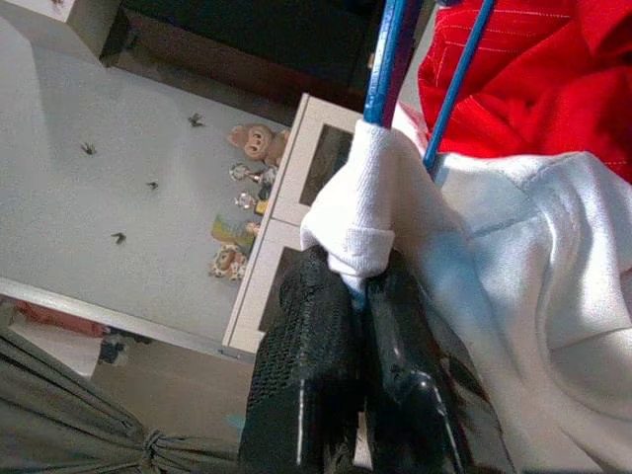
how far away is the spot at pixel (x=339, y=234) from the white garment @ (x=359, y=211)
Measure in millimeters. 6 millimeters
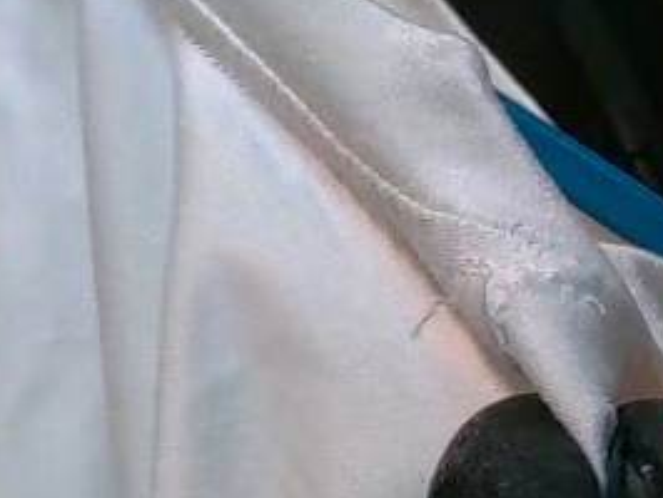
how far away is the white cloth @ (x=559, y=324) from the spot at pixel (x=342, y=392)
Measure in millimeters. 32 millimeters
